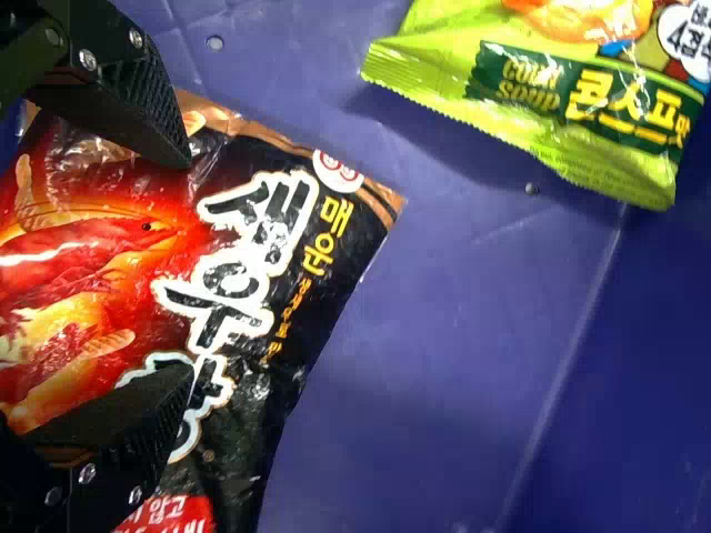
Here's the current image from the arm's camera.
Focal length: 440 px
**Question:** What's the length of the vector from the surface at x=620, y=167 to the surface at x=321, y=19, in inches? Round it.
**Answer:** Straight line: 7 inches.

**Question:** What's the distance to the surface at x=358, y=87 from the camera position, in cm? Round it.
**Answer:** The camera is 23 centimetres from the surface at x=358, y=87.

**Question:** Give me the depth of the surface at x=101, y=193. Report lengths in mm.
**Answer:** Roughly 171 millimetres from the viewpoint.

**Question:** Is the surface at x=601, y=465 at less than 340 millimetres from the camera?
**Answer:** Yes.

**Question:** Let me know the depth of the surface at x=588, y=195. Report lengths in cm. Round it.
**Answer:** 24 centimetres from the camera.

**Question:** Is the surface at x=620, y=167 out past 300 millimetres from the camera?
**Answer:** No.

